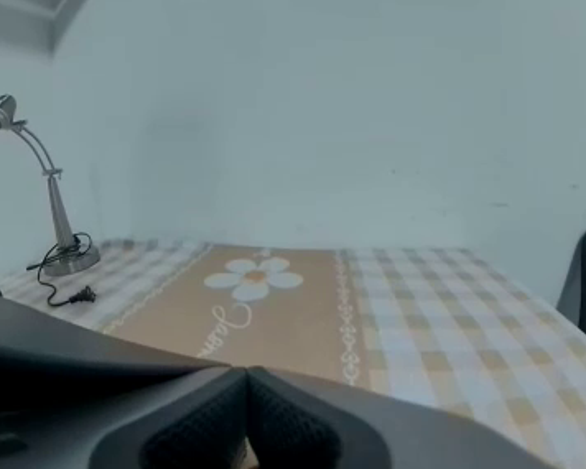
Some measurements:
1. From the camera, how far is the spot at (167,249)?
590 millimeters.
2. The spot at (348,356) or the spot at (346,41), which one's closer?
The spot at (348,356).
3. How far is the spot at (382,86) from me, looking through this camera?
500 millimeters.
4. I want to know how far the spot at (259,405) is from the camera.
88 millimeters.
